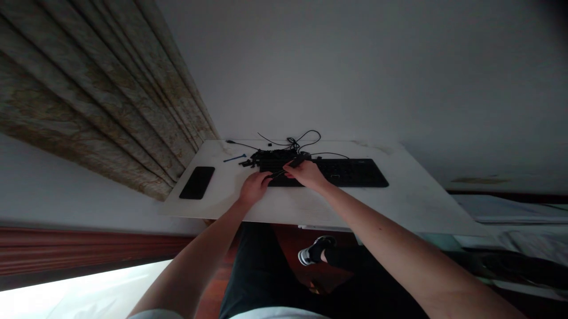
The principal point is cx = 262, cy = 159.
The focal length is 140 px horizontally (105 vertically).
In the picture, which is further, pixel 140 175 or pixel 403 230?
pixel 140 175

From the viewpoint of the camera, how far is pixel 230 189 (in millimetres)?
481

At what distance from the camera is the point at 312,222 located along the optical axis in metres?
0.400

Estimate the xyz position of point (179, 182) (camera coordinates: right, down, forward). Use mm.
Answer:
(-298, 111, 499)

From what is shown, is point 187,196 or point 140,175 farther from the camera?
point 187,196

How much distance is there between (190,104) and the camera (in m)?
0.471

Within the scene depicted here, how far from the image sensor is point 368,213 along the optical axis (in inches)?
9.95

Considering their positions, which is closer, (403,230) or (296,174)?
(403,230)

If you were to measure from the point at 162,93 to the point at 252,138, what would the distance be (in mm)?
372

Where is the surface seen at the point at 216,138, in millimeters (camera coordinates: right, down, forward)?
(-220, -128, 663)

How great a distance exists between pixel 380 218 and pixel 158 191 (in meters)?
0.592

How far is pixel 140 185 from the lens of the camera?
0.398 m

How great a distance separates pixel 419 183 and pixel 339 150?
26.4 cm

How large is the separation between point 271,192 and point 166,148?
0.372 metres

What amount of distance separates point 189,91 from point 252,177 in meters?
0.410

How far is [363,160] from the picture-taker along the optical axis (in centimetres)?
51.4

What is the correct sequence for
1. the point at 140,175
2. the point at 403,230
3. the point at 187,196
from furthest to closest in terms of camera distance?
the point at 187,196
the point at 140,175
the point at 403,230

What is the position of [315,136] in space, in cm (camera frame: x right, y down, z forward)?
(23.3, -13.2, 60.8)

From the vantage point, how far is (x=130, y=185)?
36.2cm

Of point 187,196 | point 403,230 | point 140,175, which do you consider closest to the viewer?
point 403,230

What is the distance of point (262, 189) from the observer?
1.341ft

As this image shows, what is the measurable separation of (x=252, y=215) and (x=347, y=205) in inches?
10.62

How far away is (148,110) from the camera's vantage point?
1.060 feet
